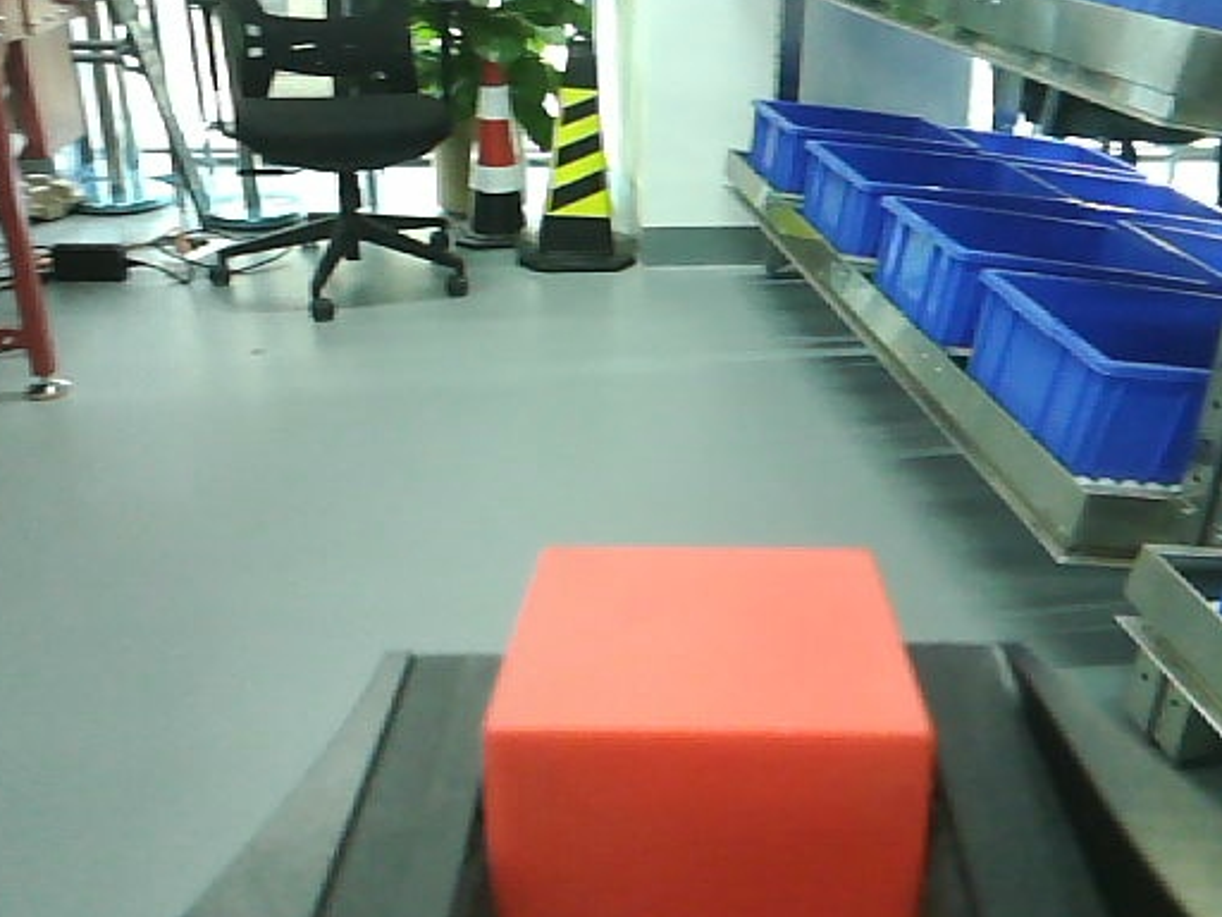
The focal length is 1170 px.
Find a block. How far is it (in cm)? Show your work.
Location: (707, 736)
Endpoints: (485, 783), (932, 783)
Size in pixels = 932 − 485 = 447 px
Actual size ≈ 3.2 cm
Distance from the camera = focal length × actual size ÷ size in pixels = 1170 × 3.2 ÷ 447 = 8.4 cm
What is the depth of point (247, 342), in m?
2.751
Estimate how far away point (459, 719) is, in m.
0.096
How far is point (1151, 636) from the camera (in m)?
1.350
